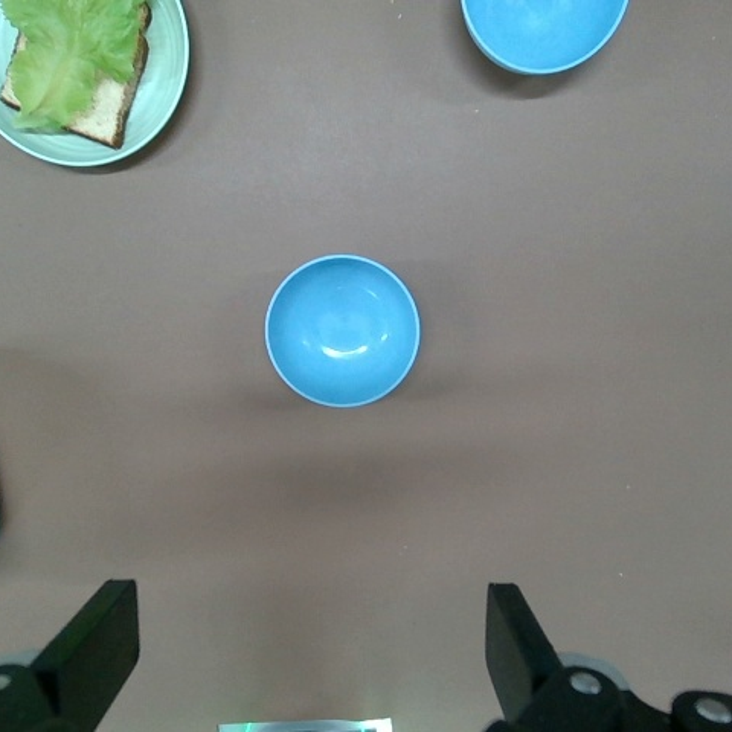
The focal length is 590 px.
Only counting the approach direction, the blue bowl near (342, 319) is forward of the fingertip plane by 0.392 metres.
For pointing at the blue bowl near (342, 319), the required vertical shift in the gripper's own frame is up.
